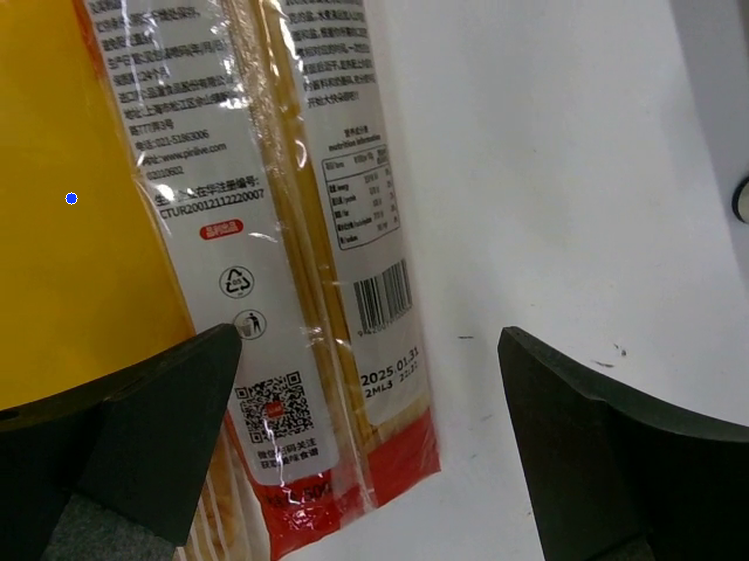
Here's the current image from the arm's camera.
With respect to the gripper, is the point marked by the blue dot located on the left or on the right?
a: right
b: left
b
